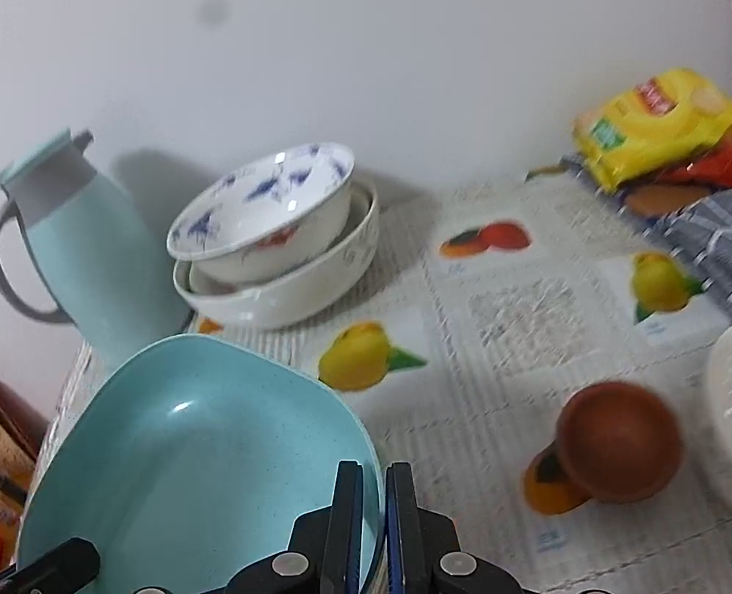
<question>What's the depth of the point at (262, 391) in this frame? No need to be exact. Don't use digits.</question>
<answer>sixteen centimetres</answer>
<question>Do you think the point at (507, 200) or the point at (620, 241) is closer to the camera?</question>
<answer>the point at (620, 241)</answer>
<question>Work out how far the point at (405, 158) is from the camera's viewpoint. No need to be exact. Don't use digits.</question>
<answer>forty-eight centimetres</answer>
<question>Which of the point at (667, 496) and the point at (253, 317) is at the greater distance from the camera?</question>
<answer>the point at (253, 317)</answer>
<question>How far away from the viewer does the point at (673, 495) sit? No need to be exact. Don't use digits.</question>
<answer>nineteen centimetres</answer>
<question>Please estimate how far the point at (262, 391) lies from the point at (620, 241). No need to be exact. Don't use digits.</question>
<answer>thirty-four centimetres</answer>
